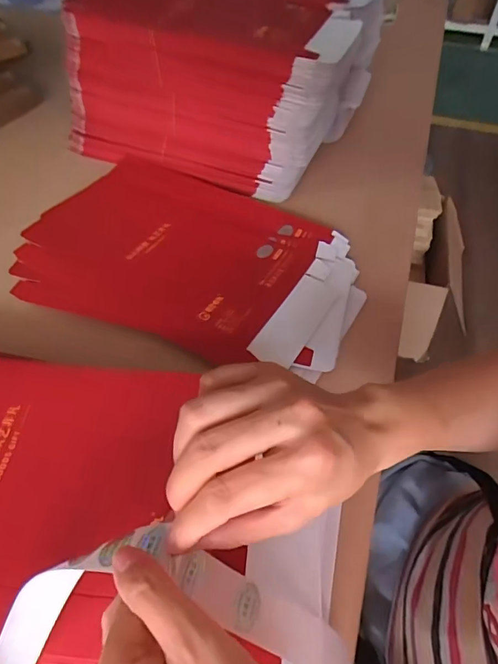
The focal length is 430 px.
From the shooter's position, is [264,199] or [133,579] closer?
[133,579]

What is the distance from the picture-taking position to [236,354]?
40.9 cm

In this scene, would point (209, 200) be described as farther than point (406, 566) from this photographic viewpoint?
Yes

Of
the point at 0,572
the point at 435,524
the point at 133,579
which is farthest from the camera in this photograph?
the point at 435,524

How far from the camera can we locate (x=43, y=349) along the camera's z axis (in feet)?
1.402

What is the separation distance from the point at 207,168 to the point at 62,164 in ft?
0.784

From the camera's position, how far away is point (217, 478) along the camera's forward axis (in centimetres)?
18.6

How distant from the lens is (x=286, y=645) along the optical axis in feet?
0.747

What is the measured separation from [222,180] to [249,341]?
0.281 metres

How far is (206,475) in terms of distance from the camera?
188 mm

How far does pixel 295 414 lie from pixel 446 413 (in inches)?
5.58

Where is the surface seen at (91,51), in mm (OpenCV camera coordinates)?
(-195, -347, 535)

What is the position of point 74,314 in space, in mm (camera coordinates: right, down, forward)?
(-176, -18, 439)

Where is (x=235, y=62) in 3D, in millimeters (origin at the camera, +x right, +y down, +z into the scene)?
(-15, -302, 482)

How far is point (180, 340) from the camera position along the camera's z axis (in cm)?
41.8

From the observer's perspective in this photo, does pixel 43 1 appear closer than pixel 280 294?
No

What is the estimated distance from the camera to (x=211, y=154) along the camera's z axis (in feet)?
1.856

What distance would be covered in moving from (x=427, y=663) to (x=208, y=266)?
16.18 inches

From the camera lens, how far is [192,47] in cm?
47.9

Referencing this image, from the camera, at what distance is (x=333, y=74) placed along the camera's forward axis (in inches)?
19.10

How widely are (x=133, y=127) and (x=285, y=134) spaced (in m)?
0.222

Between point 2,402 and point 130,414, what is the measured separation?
97 mm

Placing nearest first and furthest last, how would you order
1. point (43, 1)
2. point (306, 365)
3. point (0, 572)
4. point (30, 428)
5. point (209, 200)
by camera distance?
point (0, 572) → point (30, 428) → point (306, 365) → point (209, 200) → point (43, 1)
